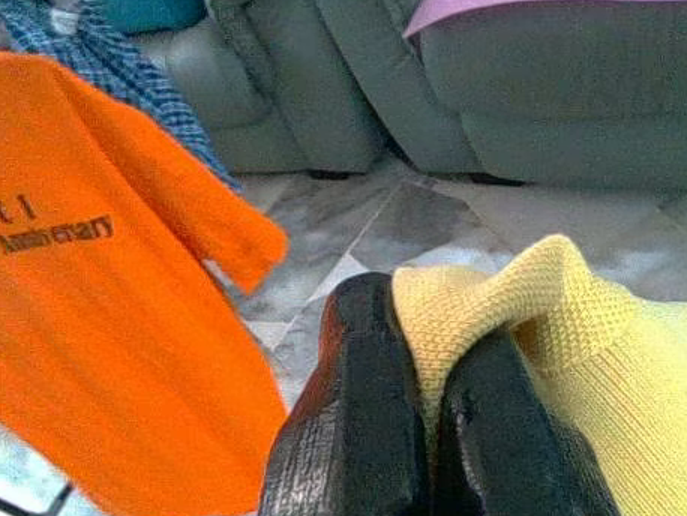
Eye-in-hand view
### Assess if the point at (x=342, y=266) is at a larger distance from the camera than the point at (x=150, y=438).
Yes.

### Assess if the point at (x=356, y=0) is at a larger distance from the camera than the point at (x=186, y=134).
Yes.

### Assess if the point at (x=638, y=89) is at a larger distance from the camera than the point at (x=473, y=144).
No.

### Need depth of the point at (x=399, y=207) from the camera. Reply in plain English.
Approximately 51.1 inches.

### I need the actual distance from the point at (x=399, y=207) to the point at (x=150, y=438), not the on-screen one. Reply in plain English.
I get 29.0 inches.

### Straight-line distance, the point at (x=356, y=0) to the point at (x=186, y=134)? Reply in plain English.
Just about 17.9 inches.

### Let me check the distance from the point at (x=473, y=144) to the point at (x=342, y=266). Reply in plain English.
Somewhere around 14.0 inches.

